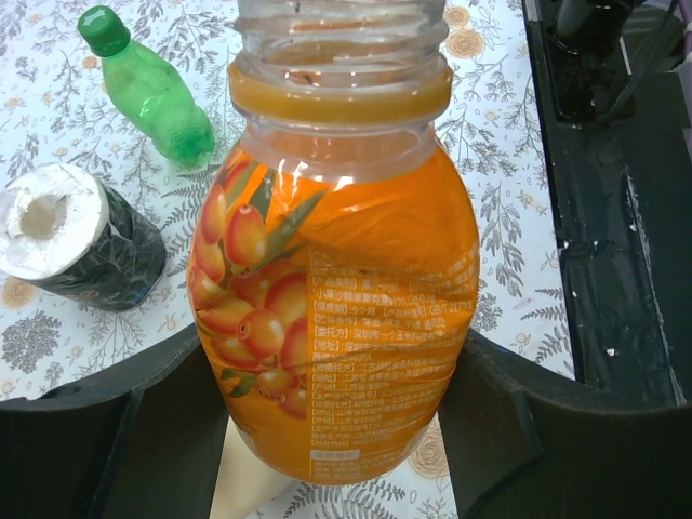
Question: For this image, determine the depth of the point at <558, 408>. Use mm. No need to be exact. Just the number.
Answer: 62

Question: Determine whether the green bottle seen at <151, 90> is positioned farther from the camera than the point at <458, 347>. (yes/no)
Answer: Yes.

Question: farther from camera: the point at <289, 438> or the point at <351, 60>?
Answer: point at <289, 438>

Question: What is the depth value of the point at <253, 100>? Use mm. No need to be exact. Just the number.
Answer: 69

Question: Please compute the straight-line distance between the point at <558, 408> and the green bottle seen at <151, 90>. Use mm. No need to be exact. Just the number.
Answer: 381

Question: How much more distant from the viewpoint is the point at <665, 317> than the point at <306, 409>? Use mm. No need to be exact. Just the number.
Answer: 242

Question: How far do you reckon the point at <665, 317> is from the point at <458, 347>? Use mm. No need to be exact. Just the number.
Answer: 338

